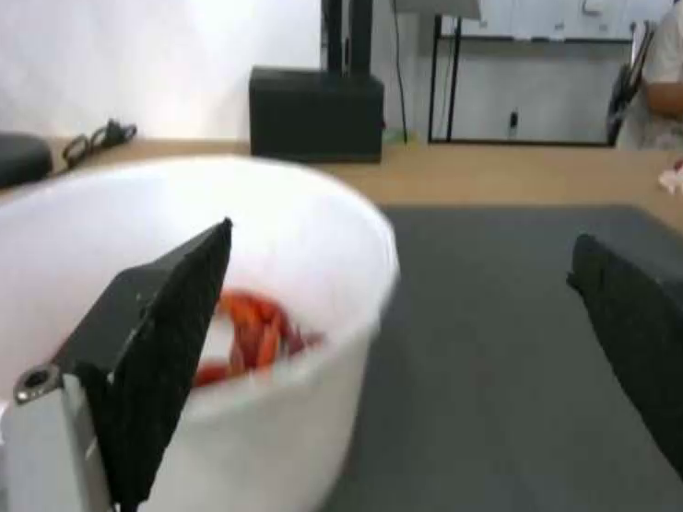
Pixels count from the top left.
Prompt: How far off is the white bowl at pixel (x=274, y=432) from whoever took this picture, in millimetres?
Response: 180

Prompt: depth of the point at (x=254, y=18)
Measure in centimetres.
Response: 73.2

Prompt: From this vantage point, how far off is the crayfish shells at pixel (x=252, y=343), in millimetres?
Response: 333

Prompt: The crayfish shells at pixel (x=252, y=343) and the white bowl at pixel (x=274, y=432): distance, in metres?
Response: 0.158

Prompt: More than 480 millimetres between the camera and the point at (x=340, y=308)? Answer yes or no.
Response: no

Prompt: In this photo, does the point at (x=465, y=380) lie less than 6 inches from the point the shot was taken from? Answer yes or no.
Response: no

